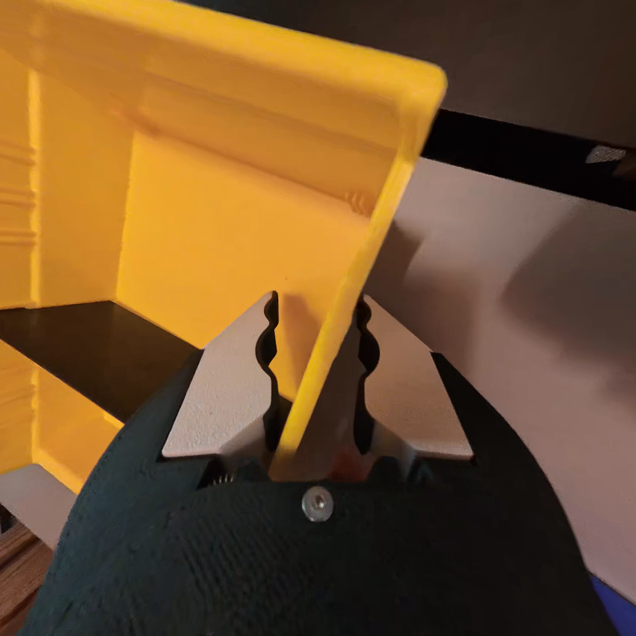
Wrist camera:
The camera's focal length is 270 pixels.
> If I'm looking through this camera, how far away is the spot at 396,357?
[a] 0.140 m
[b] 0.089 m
[b]
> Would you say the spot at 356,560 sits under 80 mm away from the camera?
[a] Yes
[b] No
[a]
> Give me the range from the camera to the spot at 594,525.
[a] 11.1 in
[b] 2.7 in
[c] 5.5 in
[c]
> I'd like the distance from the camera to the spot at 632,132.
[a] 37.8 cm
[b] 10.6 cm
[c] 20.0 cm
[b]
